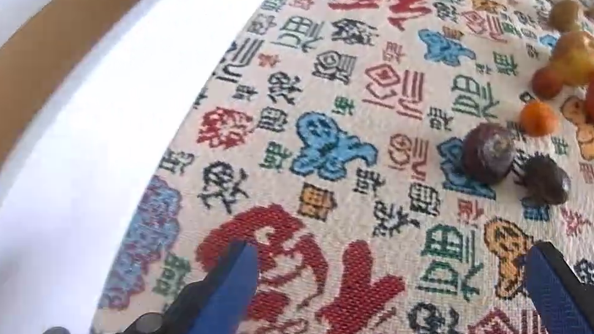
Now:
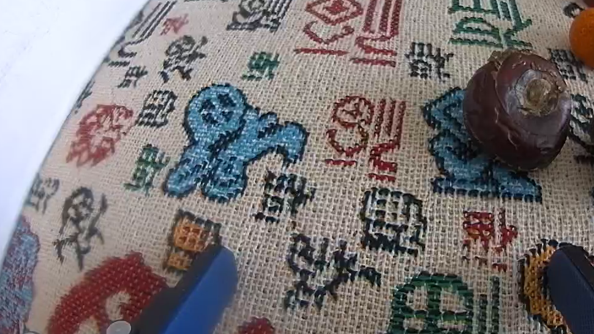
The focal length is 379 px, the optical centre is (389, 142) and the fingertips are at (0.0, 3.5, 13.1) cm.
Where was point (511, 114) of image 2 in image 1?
[486, 155]
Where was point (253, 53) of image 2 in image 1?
[336, 96]
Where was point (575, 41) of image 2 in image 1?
[522, 119]
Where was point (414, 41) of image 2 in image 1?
[431, 106]
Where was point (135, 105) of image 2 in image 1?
[253, 114]
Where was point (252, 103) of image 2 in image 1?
[342, 128]
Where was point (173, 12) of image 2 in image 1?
[264, 49]
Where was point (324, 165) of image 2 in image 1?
[388, 168]
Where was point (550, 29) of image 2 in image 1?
[509, 108]
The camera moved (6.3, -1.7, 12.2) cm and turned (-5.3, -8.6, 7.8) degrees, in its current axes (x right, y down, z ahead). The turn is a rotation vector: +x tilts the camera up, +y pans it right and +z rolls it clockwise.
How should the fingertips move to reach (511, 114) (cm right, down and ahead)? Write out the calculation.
In image 1: (486, 155)
Lens distortion: small
With the camera's turn undone = (486, 155) rotated by (5.3, 8.6, -7.8) degrees = (548, 102)
Parallax in x = 548 - 511 = 37 px
Pixels from centre = 548 - 389 = 159 px
Depth = (focal length × move right - pixels from centre × move ahead) / parallax = (379 × 6.3 - 159 × 12.2) / 37 = (2387.7 - 1939.8) / 37 = 447.9 / 37 = 12.1 cm
Right of the camera ≈ 4.1 cm
Down from the camera ≈ -0.9 cm
From the fingertips = (right, down, depth) - fingertips = (4.1, -0.9, 12.1) - (0.0, 3.5, 13.1) = (4.1, -4.4, -1.0) cm
Would the fingertips close on that exact spot? no
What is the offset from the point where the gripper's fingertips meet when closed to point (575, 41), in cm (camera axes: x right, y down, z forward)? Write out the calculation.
In image 1: (522, 119)
Lens distortion: too large to triangulate
Depth ≈ 16.3 cm
Right of the camera ≈ 9.0 cm
Down from the camera ≈ -4.8 cm
From the fingertips = (right, down, depth) - fingertips = (9.0, -4.8, 16.3) - (0.0, 3.5, 13.1) = (9.0, -8.3, 3.2) cm
Would the fingertips close on that exact spot? no
